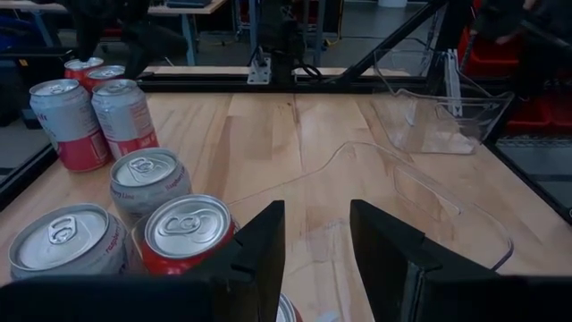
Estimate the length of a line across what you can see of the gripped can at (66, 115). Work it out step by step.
True span ≈ 12.8 cm
Endpoints: (49, 81), (93, 168)
Span in pixels = √((93 - 49)² + (168 - 81)²) = 97 px
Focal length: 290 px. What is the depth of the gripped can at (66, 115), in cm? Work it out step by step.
Distance from the camera = focal length · true span / span in pixels = 290 · 12.8 / 97 = 38.3 cm
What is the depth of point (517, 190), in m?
0.419
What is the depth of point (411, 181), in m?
0.434
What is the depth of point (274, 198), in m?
0.397
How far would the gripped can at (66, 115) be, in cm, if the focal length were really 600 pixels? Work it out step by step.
Distance from the camera = focal length · true span / span in pixels = 600 · 12.8 / 97 = 79.2 cm
